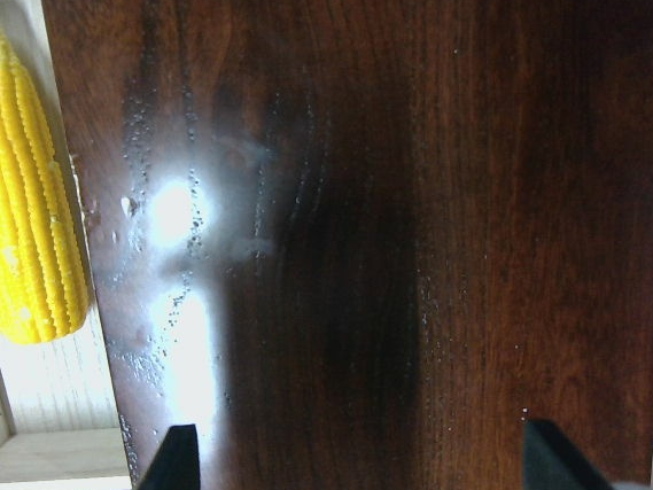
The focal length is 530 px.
Which is farther out, the spot at pixel (22, 420) or the spot at pixel (561, 386)? spot at pixel (22, 420)
By how much does the camera's distance to the spot at pixel (425, 302) exceed its distance to the spot at pixel (239, 10) in cm? Digits only. 3
what is distance of the spot at pixel (62, 404) to the camera
Answer in cm. Digits only. 38
how far between the spot at pixel (220, 477) and the spot at pixel (22, 420)
Answer in cm. Digits only. 24
Estimate how far from the lens the spot at pixel (428, 324) is. Answer in cm. Digits only. 20
Does the spot at pixel (220, 477) fall at a range of less than 12 centimetres from the camera? True or false? false
